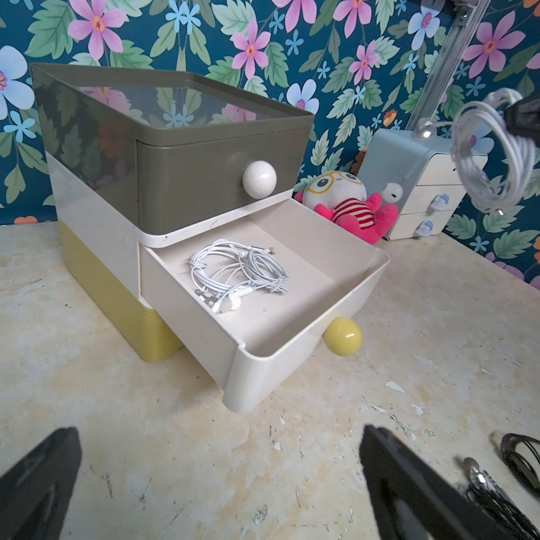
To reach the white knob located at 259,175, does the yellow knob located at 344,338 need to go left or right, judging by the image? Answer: left
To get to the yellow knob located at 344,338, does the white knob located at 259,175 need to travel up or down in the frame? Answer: down
